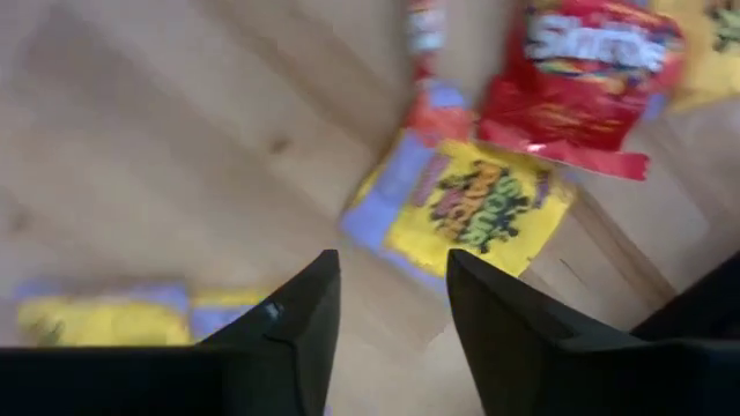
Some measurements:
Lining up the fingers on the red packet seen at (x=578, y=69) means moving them 2.6 inches right and 2.2 inches up.
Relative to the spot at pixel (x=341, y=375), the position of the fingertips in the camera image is higher.
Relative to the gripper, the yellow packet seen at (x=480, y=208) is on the right.
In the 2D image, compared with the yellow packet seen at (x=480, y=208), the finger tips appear lower.
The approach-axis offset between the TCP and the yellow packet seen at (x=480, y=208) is 2.3 inches.
